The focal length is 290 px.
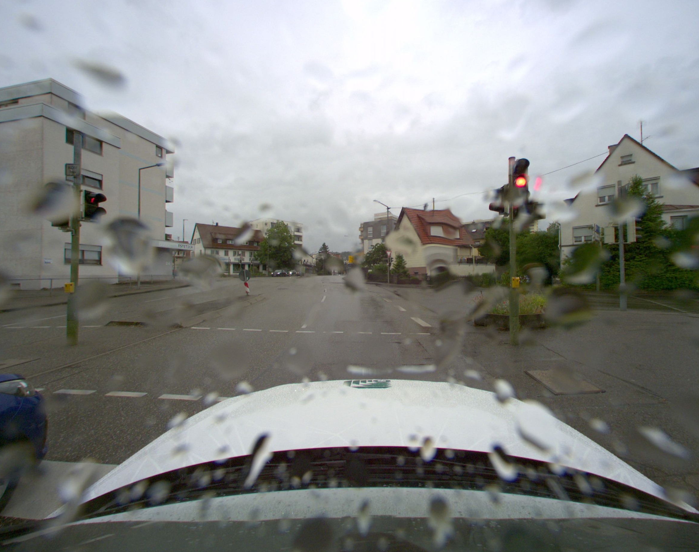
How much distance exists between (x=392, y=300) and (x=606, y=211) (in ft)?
62.8

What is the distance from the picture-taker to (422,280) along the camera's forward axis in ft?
93.9

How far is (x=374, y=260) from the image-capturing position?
42.7m

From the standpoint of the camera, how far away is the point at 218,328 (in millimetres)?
7669

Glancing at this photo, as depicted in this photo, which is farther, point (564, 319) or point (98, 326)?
point (98, 326)

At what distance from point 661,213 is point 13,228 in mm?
43886

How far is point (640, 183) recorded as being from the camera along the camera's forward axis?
58.7 ft

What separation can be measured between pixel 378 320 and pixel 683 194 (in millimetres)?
23855

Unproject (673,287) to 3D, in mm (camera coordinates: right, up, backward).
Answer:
(19296, -695, -16450)

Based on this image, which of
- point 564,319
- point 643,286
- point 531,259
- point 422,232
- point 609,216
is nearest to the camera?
point 564,319

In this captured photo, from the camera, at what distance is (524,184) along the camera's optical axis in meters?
5.09

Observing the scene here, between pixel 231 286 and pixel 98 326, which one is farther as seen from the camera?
pixel 231 286

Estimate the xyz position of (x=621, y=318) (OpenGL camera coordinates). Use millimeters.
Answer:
(7181, -1095, -7370)

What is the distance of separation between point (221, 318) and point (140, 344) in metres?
3.11

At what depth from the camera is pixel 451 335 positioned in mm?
6604

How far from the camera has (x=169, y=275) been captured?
32872mm

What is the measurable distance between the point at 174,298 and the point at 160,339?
9948 mm

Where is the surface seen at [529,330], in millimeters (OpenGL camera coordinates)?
(4048, -1194, -6365)

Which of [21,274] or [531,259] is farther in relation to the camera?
[531,259]

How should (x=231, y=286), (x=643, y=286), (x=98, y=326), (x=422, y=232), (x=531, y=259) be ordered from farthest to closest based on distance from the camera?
(x=422, y=232) > (x=531, y=259) > (x=643, y=286) > (x=231, y=286) > (x=98, y=326)

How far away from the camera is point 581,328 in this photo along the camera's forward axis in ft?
20.8

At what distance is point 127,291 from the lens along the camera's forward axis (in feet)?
65.8

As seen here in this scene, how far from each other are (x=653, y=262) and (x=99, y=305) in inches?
1169
